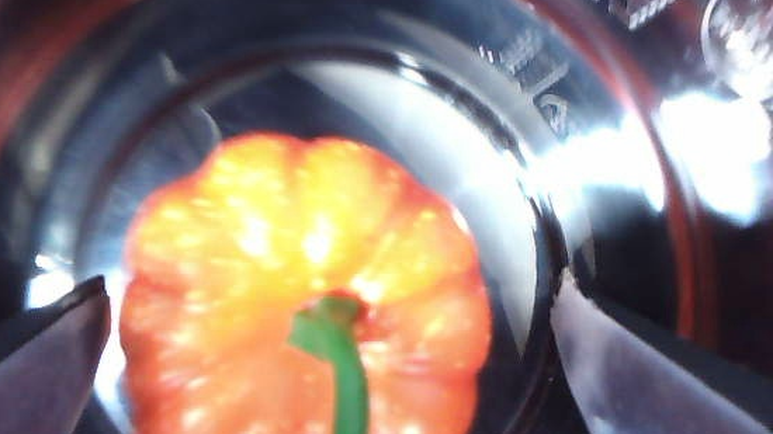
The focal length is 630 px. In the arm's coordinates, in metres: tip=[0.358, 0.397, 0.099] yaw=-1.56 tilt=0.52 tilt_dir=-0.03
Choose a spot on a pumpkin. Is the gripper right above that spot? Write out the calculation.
Pumpkin: pixel (307, 320)
Where the gripper would land: (333, 293)
Gap right in the image ~ -0.005 m
Gap up in the image ~ -0.003 m
Image right, in the arm's axes = (cos(yaw), sin(yaw)) = (cos(-1.56), sin(-1.56)) = (0.011, -1.000)
Image up, in the arm's axes = (-sin(yaw), cos(yaw)) = (1.000, 0.011)
Move = gap right * image right + gap up * image up = -0.005 * (0.011, -1.000) + (-0.003) * (1.000, 0.011) = (-0.003, 0.005) m
Goal = tip + move = (0.358, 0.397) + (-0.003, 0.005) = (0.355, 0.402) m
Distance to move = sqrt((-0.003)**2 + 0.005**2) = 0.006 m
Lined up (within 0.02 m)? 0.006 < 0.02, so yes
